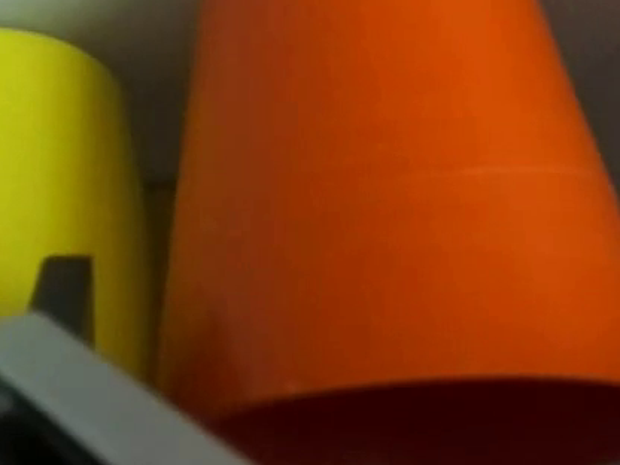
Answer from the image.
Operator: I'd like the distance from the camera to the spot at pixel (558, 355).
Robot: 14.6 cm
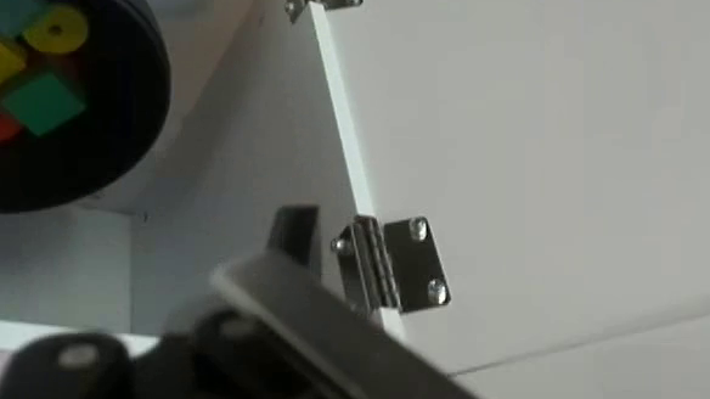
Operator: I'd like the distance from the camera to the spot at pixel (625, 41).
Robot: 43.6 cm
